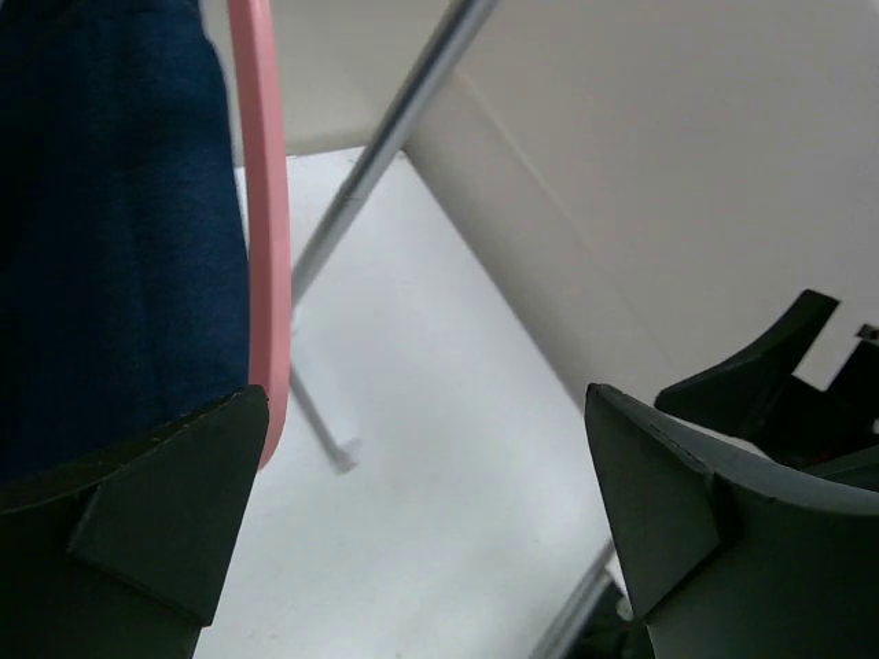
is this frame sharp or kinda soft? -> It's fairly soft, with the background looking blurry.
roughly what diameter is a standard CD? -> A standard CD is 12 cm across.
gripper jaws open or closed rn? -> open, jaws wide apart
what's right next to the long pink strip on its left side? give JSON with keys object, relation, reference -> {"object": "dark blue fabric", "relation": "left of", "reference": "long pink strip"}
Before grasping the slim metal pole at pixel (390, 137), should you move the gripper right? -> No.
